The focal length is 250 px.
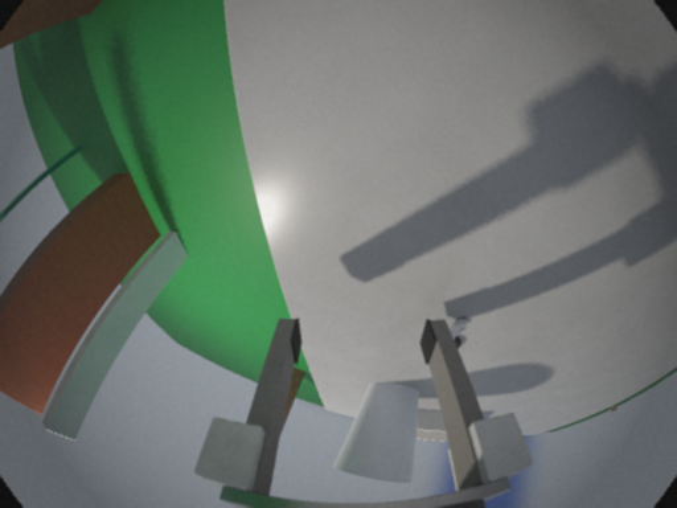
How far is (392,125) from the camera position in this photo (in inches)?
2.90

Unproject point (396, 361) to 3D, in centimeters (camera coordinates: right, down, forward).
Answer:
(4.9, 9.2, 19.7)

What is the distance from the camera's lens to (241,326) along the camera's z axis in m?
2.133

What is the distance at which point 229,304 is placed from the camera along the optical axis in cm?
186.7

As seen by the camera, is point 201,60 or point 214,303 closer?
point 201,60

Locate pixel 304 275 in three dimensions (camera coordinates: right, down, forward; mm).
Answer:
(-20, 13, 146)

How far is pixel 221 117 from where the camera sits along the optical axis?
0.748 m

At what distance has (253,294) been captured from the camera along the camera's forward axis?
5.209ft

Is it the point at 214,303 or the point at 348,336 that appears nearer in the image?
the point at 348,336

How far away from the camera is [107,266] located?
1063 millimetres

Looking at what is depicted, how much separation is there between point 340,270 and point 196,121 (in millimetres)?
1004

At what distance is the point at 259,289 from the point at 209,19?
1.419m

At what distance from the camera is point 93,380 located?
77.1 centimetres

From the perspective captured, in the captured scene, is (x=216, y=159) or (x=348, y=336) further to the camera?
(x=216, y=159)

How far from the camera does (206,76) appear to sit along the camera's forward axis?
0.637 meters

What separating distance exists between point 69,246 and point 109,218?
31.0 centimetres

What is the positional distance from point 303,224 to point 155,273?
158.5 centimetres
